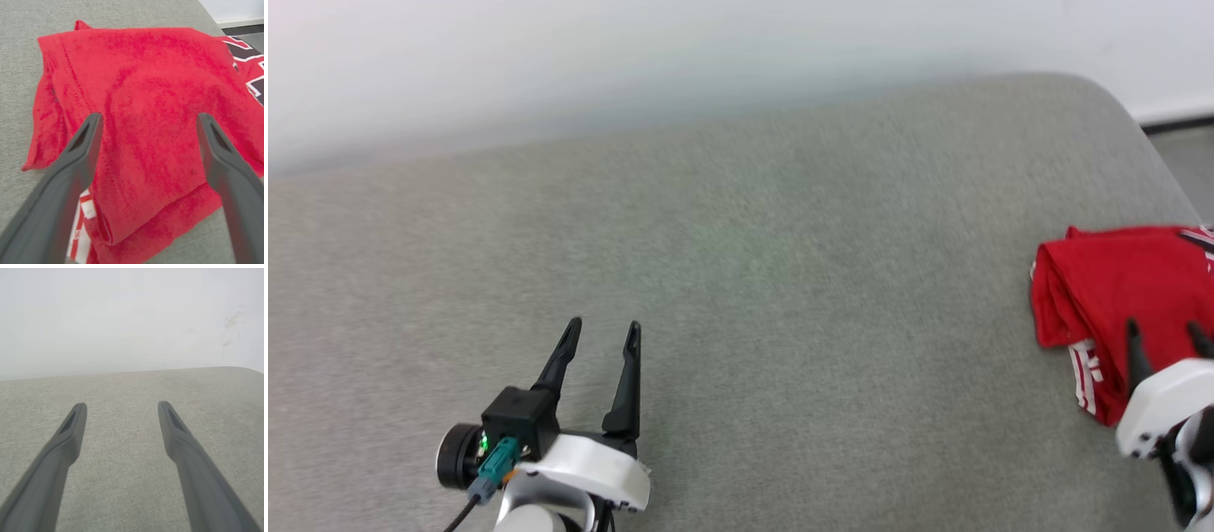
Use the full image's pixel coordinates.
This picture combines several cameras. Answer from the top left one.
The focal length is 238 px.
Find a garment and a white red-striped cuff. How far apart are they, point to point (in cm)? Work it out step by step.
Garment: at (152, 95), depth ≈ 16.2 cm
White red-striped cuff: at (81, 230), depth ≈ 14.3 cm
Gap in the image plane ≈ 9.4 cm
Depth gap = 16.2 - 14.3 = 1.9 cm
Distance = sqrt(gap in the image plane^2 + depth gap^2) = sqrt(9.4^2 + 1.9^2) = 9.6 cm
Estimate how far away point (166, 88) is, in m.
0.164
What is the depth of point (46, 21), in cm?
25.4
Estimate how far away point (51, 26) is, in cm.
25.0
